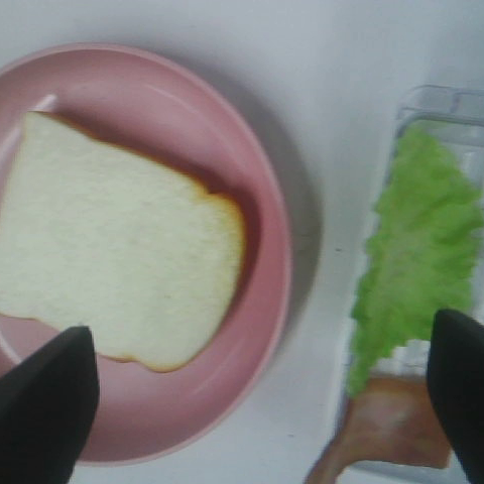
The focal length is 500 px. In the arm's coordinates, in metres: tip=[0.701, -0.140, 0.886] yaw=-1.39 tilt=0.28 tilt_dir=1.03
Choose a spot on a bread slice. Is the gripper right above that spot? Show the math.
Bread slice: pixel (110, 242)
Spot straight below the gripper: (306, 236)
Offset right in the picture ≈ -0.093 m
Offset up in the picture ≈ -0.001 m
Picture right, in the arm's axes = (cos(yaw), sin(yaw)) = (cos(-1.39), sin(-1.39)) = (0.180, -0.984)
Picture up, in the arm's axes = (-sin(yaw), cos(yaw)) = (0.984, 0.180)
Move = offset right × picture right + offset up × picture up = -0.093 × (0.180, -0.984) + (-0.001) × (0.984, 0.180) = (-0.018, 0.091) m
Goal = tip + move = (0.701, -0.140) + (-0.018, 0.091) = (0.683, -0.049) m
Distance to move = √((-0.018)² + 0.091²) = 0.093 m
Lined up (within 0.02 m)? 0.093 ≥ 0.02, so no
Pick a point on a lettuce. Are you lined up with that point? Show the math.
Lettuce: pixel (421, 249)
Spot straight below the gripper: (306, 236)
Offset right in the picture ≈ 0.056 m
Offset up in the picture ≈ -0.002 m
Picture right, in the arm's axes = (cos(yaw), sin(yaw)) = (cos(-1.39), sin(-1.39)) = (0.180, -0.984)
Picture up, in the arm's axes = (-sin(yaw), cos(yaw)) = (0.984, 0.180)
Move = offset right × picture right + offset up × picture up = 0.056 × (0.180, -0.984) + (-0.002) × (0.984, 0.180) = (0.008, -0.055) m
Goal = tip + move = (0.701, -0.140) + (0.008, -0.055) = (0.709, -0.195) m
Distance to move = √(0.008² + (-0.055)²) = 0.056 m
Lined up (within 0.02 m)? 0.056 ≥ 0.02, so no
